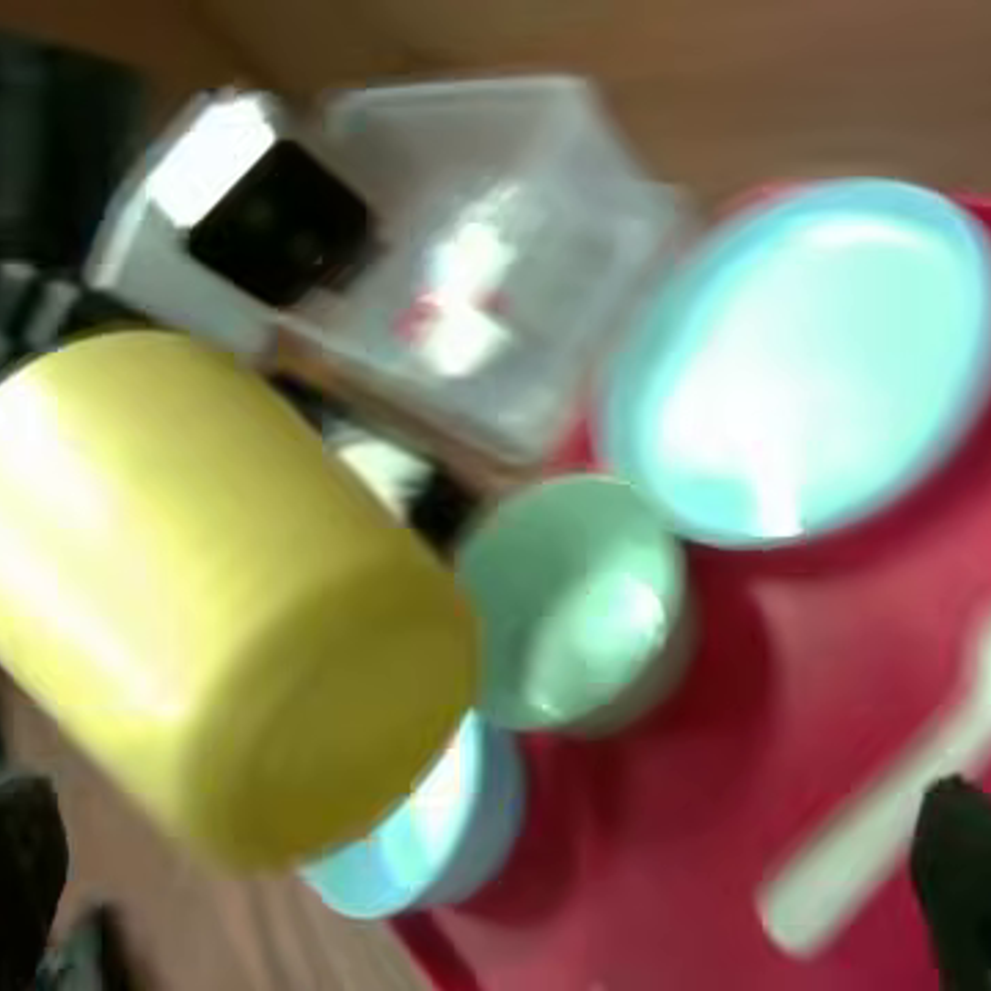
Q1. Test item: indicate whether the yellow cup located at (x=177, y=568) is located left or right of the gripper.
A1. Left.

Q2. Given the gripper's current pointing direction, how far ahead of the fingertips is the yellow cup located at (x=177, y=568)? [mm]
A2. ~65 mm.

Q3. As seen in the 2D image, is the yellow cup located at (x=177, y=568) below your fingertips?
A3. No.

